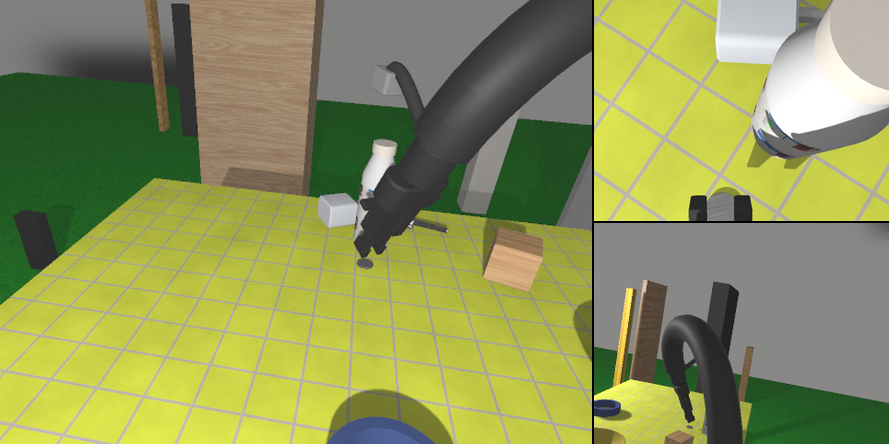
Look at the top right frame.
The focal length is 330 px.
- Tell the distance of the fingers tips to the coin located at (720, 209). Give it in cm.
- Close to 2.3 cm.
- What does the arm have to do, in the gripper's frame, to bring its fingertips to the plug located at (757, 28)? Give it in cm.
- Head 2.0 cm right, 9.7 cm up and 3.1 cm forward.
